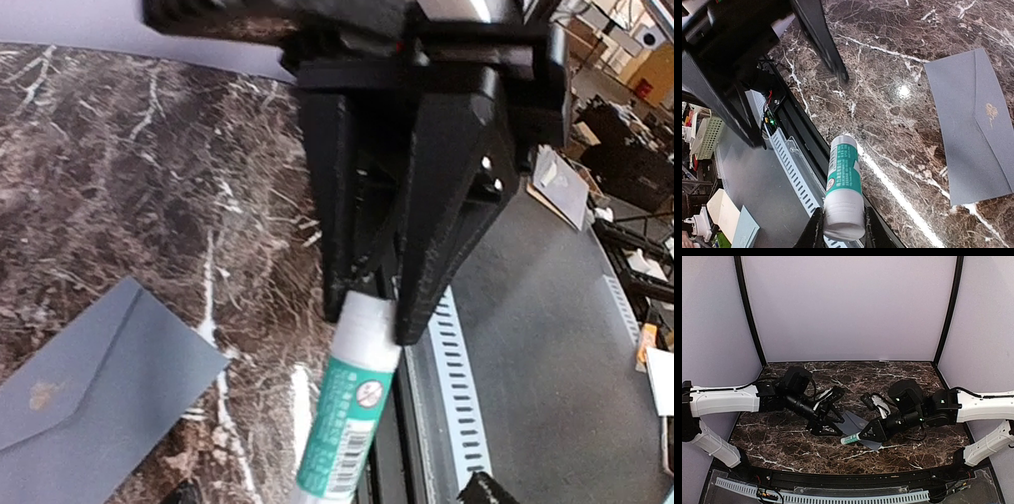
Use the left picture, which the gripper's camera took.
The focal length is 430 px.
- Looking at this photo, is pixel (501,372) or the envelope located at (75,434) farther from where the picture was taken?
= pixel (501,372)
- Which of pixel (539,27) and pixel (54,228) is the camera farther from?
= pixel (54,228)
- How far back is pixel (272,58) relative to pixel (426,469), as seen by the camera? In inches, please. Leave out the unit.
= 12.1
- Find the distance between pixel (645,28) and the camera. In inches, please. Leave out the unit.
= 21.6
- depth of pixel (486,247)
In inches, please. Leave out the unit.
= 19.9
